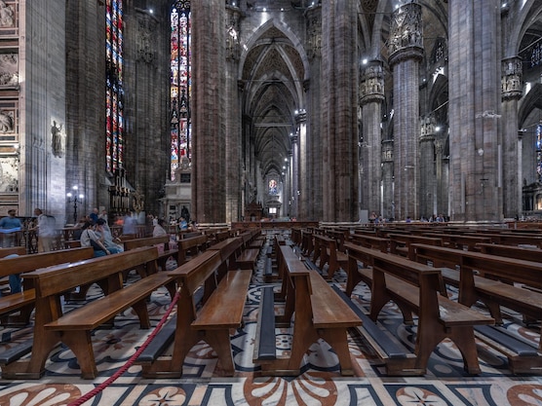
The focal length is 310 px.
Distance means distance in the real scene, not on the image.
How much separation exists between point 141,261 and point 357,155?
37.4 ft

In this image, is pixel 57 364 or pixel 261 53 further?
pixel 261 53

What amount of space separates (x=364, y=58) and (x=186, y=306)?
86.6 ft

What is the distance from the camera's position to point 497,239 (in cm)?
540

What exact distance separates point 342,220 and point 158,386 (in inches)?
463

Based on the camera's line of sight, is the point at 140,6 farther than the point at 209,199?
Yes

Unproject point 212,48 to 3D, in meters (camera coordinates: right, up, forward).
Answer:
(-2.45, 6.43, 12.74)

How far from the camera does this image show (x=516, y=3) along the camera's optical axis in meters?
20.3

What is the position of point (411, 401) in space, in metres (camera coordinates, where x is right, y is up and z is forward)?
(0.89, -1.25, 1.92)

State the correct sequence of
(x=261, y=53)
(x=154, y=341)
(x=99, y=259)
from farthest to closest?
(x=261, y=53), (x=99, y=259), (x=154, y=341)

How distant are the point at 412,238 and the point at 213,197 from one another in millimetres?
9078

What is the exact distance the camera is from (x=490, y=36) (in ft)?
37.7

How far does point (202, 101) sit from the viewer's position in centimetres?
1261

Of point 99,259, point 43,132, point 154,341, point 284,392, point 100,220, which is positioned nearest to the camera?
point 284,392

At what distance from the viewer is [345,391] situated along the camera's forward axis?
80.3 inches

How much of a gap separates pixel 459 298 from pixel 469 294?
0.10m

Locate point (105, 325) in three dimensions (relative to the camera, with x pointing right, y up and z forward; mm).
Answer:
(-1767, -1314, 3294)

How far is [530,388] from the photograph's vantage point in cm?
204

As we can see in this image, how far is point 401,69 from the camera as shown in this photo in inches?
783

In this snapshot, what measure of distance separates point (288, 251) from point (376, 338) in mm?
1311

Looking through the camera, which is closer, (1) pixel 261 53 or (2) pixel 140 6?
(2) pixel 140 6

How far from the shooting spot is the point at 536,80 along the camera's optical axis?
28.1 metres

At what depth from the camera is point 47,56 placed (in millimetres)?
11730
